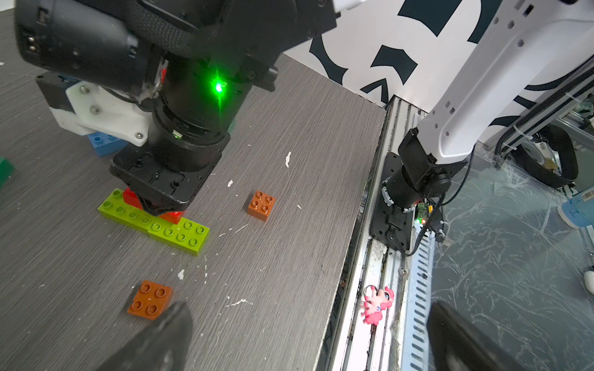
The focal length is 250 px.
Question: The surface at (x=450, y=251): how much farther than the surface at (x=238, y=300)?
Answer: Around 12.7 cm

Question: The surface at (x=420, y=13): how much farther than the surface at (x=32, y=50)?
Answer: Around 39.2 cm

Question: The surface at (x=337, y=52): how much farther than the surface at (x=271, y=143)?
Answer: Around 18.2 cm

